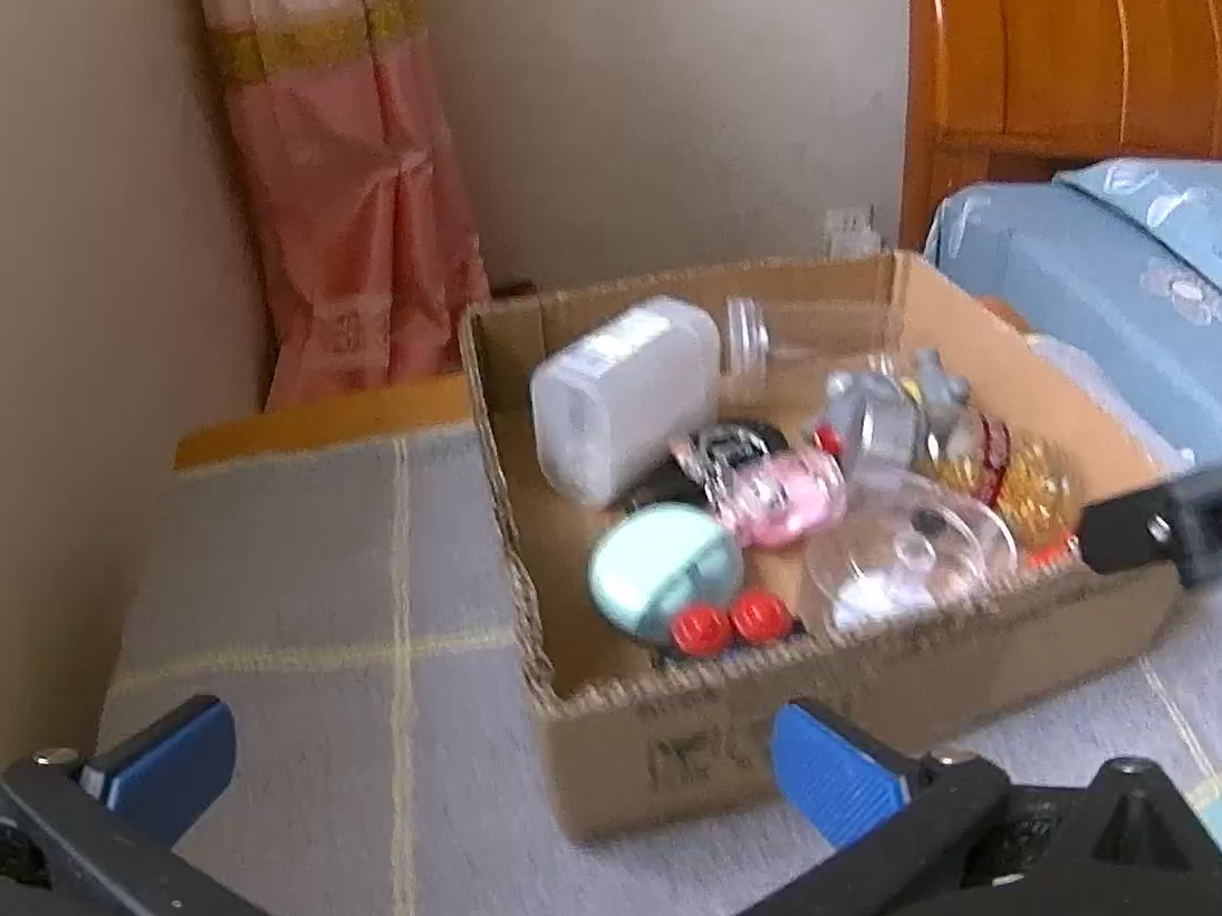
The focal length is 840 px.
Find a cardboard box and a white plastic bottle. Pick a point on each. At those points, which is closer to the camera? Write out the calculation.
Cardboard box: pixel (641, 742), depth ≈ 21.9 cm
White plastic bottle: pixel (635, 384), depth ≈ 33.5 cm
Compare the depths: 21.9 < 33.5
Closer: cardboard box
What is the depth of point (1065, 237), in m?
0.829
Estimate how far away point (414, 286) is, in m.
0.888
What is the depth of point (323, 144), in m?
0.786
